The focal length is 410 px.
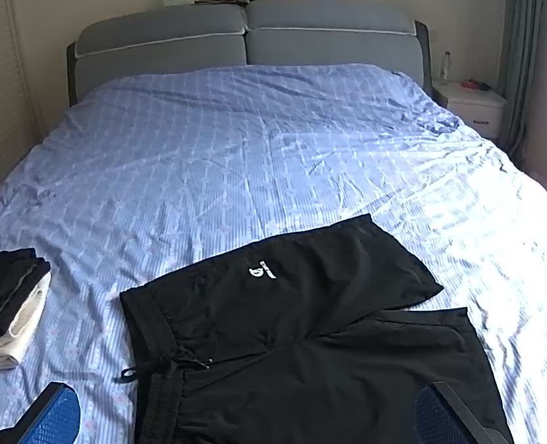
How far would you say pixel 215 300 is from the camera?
24.30 inches

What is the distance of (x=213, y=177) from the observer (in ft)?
3.21

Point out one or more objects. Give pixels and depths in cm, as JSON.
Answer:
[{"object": "blue bed", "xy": [252, 166], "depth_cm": 102.5}, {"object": "grey headboard", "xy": [245, 42], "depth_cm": 179.0}, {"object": "nightstand", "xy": [476, 104], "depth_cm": 193.9}]

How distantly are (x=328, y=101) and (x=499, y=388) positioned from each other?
1186 mm

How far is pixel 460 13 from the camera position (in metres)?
1.94

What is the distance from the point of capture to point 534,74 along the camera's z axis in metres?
1.71

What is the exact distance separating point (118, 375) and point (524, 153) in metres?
2.27

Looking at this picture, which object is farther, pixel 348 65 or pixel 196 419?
pixel 348 65

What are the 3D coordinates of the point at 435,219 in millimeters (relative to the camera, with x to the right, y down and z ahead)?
(354, -13, 832)

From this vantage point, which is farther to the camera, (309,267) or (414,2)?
(414,2)

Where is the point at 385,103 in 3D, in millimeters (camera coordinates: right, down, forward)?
(423, -453, 1447)

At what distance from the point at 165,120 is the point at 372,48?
1.05 meters

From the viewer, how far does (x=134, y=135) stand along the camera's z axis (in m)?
1.26

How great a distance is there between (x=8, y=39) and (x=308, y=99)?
174.0cm

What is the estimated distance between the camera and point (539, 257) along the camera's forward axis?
718 mm

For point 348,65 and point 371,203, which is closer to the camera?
point 371,203

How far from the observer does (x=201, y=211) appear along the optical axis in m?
0.85

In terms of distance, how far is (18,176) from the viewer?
1.11 m
